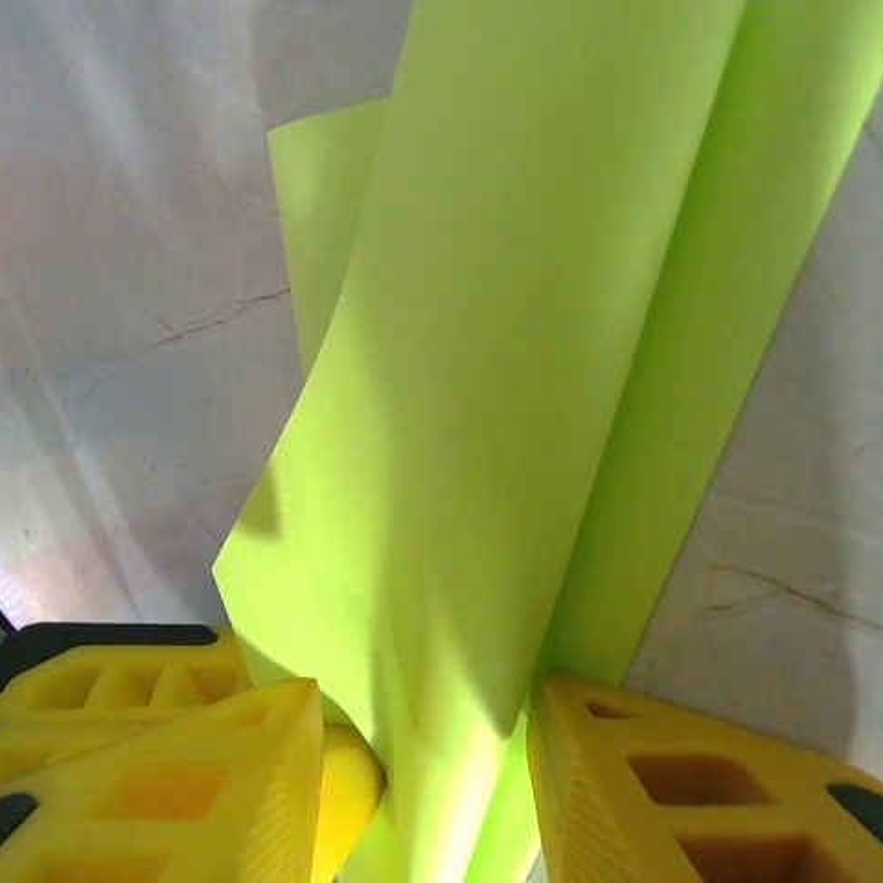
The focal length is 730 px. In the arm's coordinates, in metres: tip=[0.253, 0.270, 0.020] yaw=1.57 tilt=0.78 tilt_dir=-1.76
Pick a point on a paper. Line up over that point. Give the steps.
Paper: at (392, 565)
Where the gripper would land: (426, 716)
Gap right in the picture ~ -0.007 m
Gap up in the picture ~ 0.019 m
Picture right, in the arm's axes = (cos(yaw), sin(yaw)) = (cos(1.57), sin(1.57)) = (0.001, 1.000)
Picture up, in the arm's axes = (-sin(yaw), cos(yaw)) = (-1.000, 0.001)
Move = gap right * picture right + gap up * picture up = -0.007 * (0.001, 1.000) + 0.019 * (-1.000, 0.001) = (-0.019, -0.007) m
Target = tip + move = (0.253, 0.270) + (-0.019, -0.007) = (0.234, 0.263) m
Distance to move = sqrt((-0.019)**2 + (-0.007)**2) = 0.02025 m
Lined up to begin with (within 0.02 m)? 0.02025 >= 0.02, so no
